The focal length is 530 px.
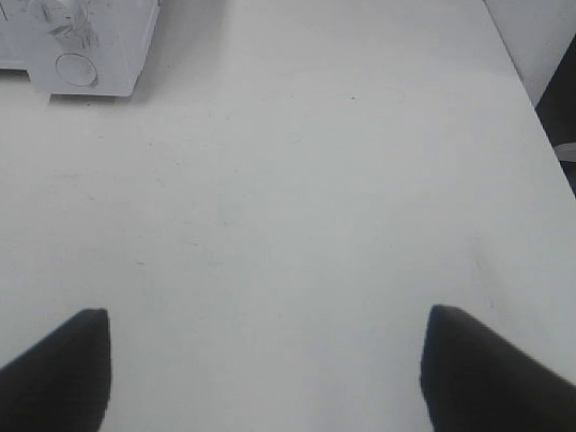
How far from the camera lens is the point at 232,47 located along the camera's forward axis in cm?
58.6

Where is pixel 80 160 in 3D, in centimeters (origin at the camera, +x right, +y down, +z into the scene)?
(-18.3, -4.9, 46.6)

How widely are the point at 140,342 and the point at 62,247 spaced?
10.6cm

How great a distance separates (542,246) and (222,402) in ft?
0.903

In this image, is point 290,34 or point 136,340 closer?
point 136,340

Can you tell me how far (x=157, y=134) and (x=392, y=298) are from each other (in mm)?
259

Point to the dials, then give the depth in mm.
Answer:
(57,5), 415 mm

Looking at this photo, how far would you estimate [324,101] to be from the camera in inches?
21.05

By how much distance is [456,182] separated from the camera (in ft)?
1.548

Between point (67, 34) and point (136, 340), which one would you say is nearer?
point (136, 340)

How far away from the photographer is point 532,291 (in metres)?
0.405

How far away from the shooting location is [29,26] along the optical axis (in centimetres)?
44.4

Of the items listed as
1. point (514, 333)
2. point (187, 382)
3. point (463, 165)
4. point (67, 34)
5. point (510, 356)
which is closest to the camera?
point (510, 356)

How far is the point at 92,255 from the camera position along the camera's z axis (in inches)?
15.85

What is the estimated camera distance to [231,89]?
1.773 feet

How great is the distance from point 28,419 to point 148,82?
0.503m

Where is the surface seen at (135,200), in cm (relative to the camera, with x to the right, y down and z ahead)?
(-12.7, -1.2, 43.9)

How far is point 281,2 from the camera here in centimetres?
64.9
